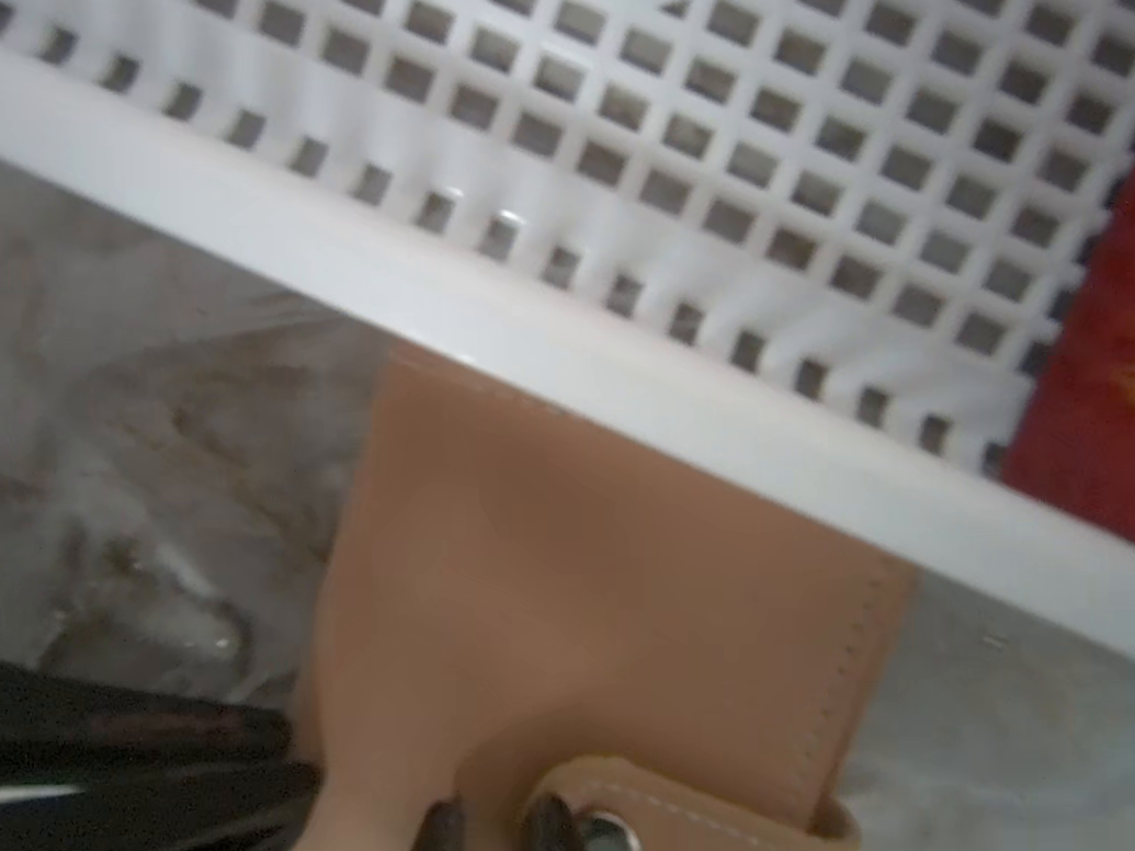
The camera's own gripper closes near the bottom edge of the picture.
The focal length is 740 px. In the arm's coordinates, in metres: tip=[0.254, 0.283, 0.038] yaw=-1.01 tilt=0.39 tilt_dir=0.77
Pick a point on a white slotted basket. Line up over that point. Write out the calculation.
White slotted basket: pixel (596, 66)
Spot straight below the gripper: (505, 815)
Offset right in the picture ≈ 0.011 m
Offset up in the picture ≈ 0.095 m
Picture right, in the arm's axes = (cos(yaw), sin(yaw)) = (cos(-1.01), sin(-1.01)) = (0.532, -0.847)
Picture up, in the arm's axes = (-sin(yaw), cos(yaw)) = (0.847, 0.532)
Move = offset right × picture right + offset up × picture up = 0.011 × (0.532, -0.847) + 0.095 × (0.847, 0.532) = (0.086, 0.041) m
Target = tip + move = (0.254, 0.283) + (0.086, 0.041) = (0.340, 0.324) m
Length of the move = √(0.086² + 0.041²) = 0.095 m
Lined up before moving (within 0.02 m)? 0.095 ≥ 0.02, so no
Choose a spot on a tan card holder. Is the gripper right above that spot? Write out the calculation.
Tan card holder: pixel (589, 628)
Spot straight below the gripper: (505, 815)
Offset right in the picture ≈ 0.011 m
Offset up in the picture ≈ 0.025 m
Picture right, in the arm's axes = (cos(yaw), sin(yaw)) = (cos(-1.01), sin(-1.01)) = (0.532, -0.847)
Picture up, in the arm's axes = (-sin(yaw), cos(yaw)) = (0.847, 0.532)
Move = offset right × picture right + offset up × picture up = 0.011 × (0.532, -0.847) + 0.025 × (0.847, 0.532) = (0.027, 0.004) m
Target = tip + move = (0.254, 0.283) + (0.027, 0.004) = (0.281, 0.287) m
Length of the move = √(0.027² + 0.004²) = 0.027 m
Lined up (within 0.02 m)? 0.027 ≥ 0.02, so no
